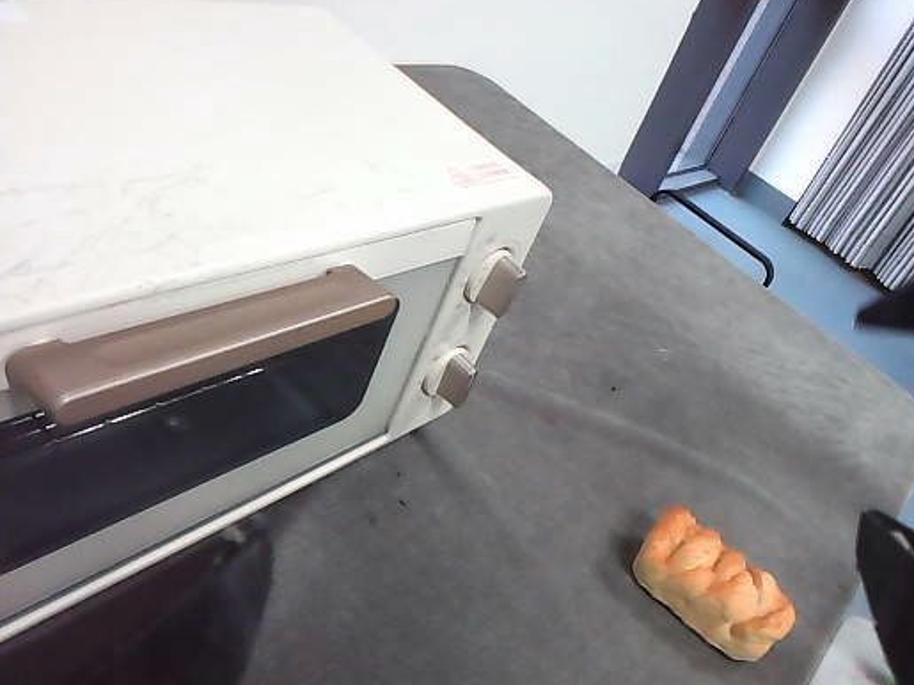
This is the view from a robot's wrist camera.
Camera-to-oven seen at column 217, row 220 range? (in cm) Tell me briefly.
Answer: 29.9 centimeters, roughly.
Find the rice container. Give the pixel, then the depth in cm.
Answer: This photo doesn't show any rice container.
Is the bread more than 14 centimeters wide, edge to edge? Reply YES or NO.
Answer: NO
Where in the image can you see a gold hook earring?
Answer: I can't see the gold hook earring here.
